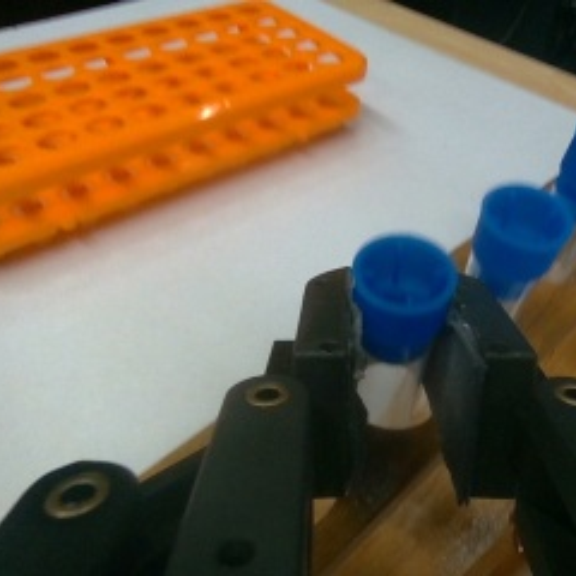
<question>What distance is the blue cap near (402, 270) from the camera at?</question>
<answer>~85 mm.</answer>
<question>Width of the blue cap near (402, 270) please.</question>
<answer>~14 mm.</answer>
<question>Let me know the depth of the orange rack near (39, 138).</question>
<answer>~237 mm.</answer>
